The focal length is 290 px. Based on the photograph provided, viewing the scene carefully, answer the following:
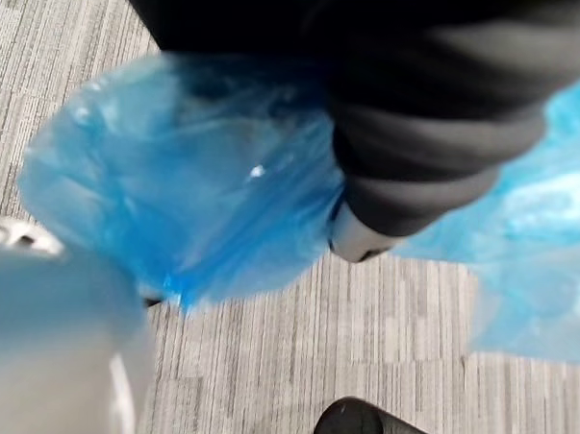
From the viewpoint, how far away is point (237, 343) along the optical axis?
0.572 metres

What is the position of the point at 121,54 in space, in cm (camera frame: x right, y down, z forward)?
(-31.6, -30.7, 57.6)

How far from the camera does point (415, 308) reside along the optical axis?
763 mm

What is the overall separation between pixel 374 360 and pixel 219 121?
743mm

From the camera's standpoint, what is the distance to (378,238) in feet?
0.280

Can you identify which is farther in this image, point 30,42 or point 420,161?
point 30,42

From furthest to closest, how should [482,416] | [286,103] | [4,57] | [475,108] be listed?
1. [482,416]
2. [4,57]
3. [286,103]
4. [475,108]

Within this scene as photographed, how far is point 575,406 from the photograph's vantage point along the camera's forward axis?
102.6 centimetres

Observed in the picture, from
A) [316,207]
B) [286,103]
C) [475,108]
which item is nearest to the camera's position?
[475,108]

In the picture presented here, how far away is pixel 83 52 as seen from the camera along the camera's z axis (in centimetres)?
55.3

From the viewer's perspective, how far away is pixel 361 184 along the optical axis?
0.070 metres

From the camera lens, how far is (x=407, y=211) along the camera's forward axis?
0.069 meters

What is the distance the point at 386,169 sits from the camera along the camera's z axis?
63 millimetres

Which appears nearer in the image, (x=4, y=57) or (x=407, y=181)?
(x=407, y=181)

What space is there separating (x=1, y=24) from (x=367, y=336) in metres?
0.932

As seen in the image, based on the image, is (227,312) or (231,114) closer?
(231,114)

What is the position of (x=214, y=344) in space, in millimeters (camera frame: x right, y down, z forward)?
(-144, 244, 556)

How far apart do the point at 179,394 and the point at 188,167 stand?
568mm

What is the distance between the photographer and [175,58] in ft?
0.247

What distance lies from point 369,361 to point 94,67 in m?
0.834

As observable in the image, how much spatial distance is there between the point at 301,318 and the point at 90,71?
62.3 centimetres

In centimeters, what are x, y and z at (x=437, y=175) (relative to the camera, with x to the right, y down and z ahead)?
(3.1, -0.9, 5.9)

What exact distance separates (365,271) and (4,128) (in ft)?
2.433
